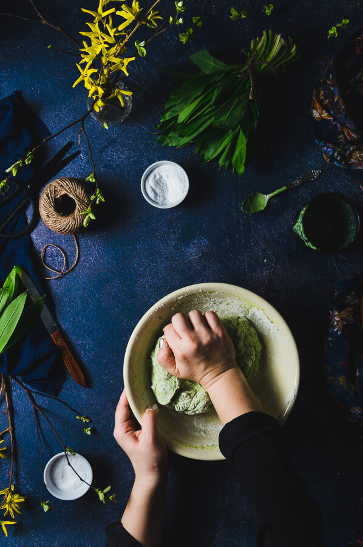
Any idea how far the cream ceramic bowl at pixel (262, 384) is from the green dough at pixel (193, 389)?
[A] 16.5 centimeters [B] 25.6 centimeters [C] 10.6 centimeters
C
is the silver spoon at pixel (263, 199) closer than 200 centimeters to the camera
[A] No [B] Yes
B
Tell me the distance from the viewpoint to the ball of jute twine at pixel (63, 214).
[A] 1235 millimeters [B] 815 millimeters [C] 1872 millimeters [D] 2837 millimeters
B
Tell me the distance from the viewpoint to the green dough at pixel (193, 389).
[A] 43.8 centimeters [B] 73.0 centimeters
B
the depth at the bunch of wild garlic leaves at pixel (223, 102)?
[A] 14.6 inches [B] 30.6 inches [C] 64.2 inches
B
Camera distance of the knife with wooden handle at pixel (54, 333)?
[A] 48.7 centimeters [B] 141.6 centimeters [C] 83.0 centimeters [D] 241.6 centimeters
C
